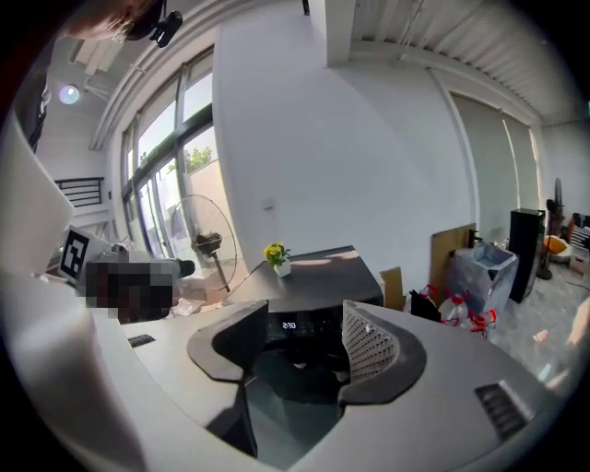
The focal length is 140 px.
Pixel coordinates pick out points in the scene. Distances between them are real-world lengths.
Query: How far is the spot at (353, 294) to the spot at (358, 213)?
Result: 79.1 cm
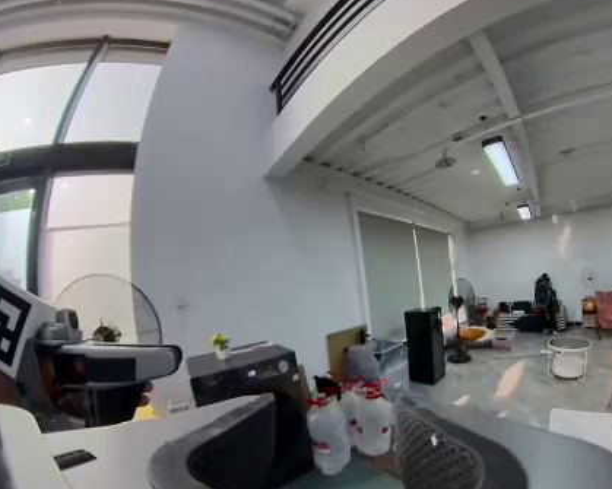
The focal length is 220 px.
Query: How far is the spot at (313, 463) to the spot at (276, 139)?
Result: 265.3 cm
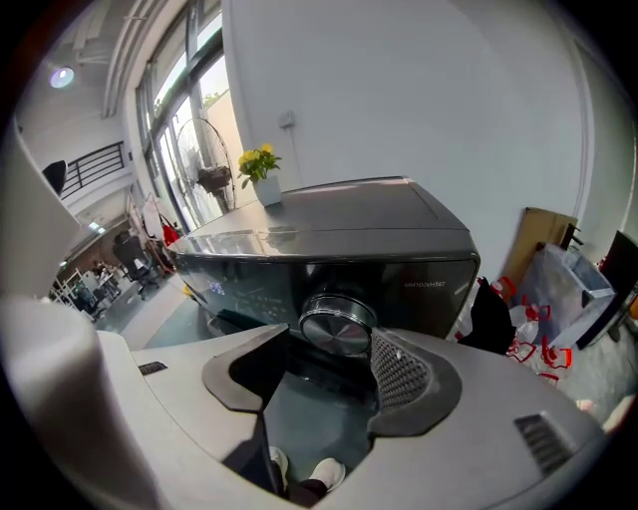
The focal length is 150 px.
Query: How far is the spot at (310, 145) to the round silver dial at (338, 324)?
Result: 90.0 cm
